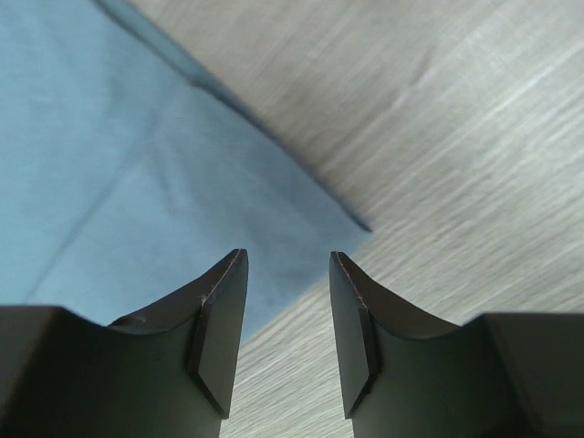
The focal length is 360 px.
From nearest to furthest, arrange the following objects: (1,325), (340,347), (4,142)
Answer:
(1,325) < (340,347) < (4,142)

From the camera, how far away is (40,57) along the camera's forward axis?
17.9cm

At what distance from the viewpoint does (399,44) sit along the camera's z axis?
5.56 inches

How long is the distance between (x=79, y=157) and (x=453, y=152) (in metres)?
0.190

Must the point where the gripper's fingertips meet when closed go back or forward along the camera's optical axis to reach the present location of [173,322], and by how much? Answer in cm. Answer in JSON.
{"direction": "back", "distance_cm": 7.4}

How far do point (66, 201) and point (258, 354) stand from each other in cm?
14.4

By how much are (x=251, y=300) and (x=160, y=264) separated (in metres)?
0.057

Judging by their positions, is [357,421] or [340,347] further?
[340,347]

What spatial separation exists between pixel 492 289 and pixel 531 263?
0.020m

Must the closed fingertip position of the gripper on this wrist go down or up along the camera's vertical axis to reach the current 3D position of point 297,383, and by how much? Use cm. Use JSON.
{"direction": "down", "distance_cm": 8.1}

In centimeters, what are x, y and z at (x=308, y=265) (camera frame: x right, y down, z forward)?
(0.8, 2.4, 18.4)

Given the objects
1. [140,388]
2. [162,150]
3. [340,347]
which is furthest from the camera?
[162,150]

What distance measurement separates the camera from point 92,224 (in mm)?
207

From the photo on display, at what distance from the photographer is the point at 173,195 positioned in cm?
18.8

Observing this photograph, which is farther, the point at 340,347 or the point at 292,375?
the point at 292,375

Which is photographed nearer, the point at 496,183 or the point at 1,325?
the point at 1,325

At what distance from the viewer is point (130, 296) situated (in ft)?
0.719

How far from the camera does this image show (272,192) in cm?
17.4

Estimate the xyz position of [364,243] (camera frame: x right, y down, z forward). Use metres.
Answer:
(0.034, 0.012, 0.173)

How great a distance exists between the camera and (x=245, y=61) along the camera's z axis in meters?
0.157

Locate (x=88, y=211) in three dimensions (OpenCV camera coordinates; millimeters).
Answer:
(-118, -4, 205)

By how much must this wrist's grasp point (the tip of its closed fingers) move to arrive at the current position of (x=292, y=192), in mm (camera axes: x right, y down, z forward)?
(2, -31, 22)

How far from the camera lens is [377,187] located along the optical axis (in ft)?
0.533

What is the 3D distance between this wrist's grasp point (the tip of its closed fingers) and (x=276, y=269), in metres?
0.041

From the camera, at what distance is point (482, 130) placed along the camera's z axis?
0.475ft

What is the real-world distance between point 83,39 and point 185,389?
0.176 meters

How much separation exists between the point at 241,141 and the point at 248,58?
37mm
